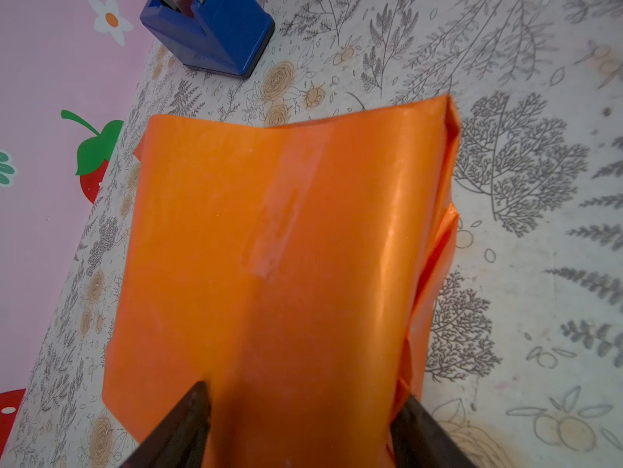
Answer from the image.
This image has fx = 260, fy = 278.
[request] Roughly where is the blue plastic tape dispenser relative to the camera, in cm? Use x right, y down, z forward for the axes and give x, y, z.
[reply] (-7.7, -18.0, 24.0)
